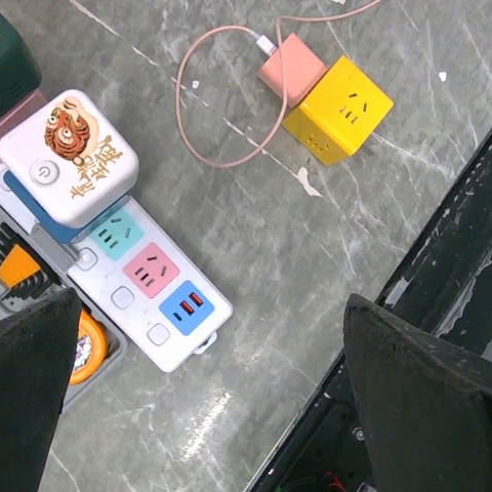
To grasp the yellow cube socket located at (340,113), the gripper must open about 3 inches.
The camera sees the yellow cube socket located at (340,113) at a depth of 14 inches.
